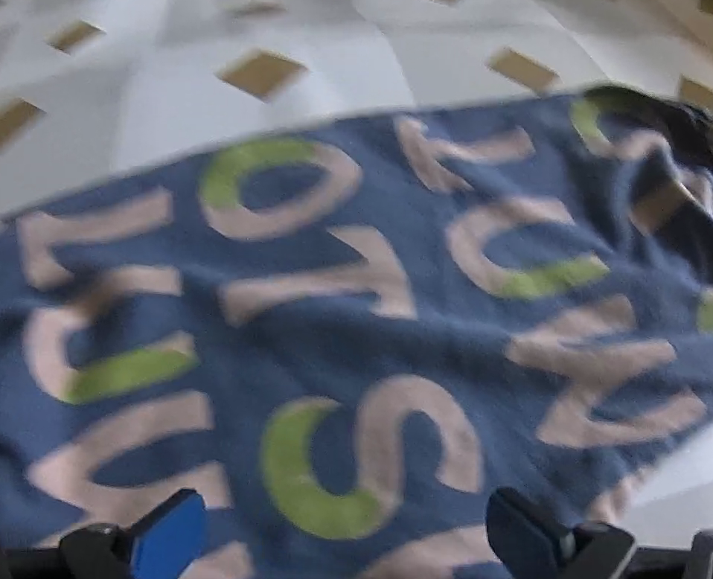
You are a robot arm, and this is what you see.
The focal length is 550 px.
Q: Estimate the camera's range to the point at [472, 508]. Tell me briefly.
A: Somewhere near 0.172 m.
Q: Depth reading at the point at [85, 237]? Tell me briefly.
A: 0.236 m or so.
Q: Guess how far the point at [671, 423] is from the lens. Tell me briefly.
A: About 0.187 m.
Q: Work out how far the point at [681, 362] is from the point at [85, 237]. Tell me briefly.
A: It's about 0.269 m.
